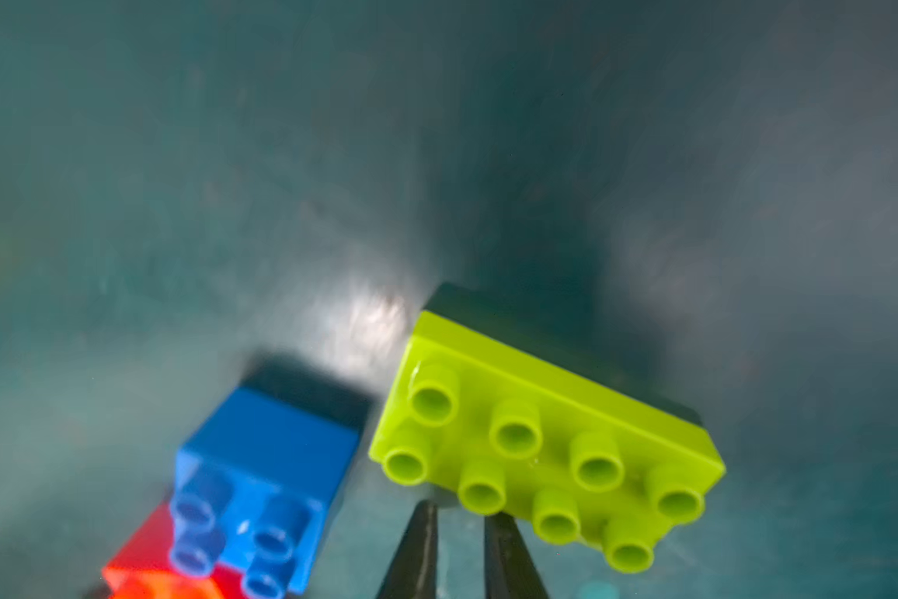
How long is it, the lime brick? [cm] Roughly is fine.
Answer: Approximately 6 cm.
How wide is the lime brick from the gripper's point of view? [cm] Roughly is fine.
Answer: Around 3 cm, I'd say.
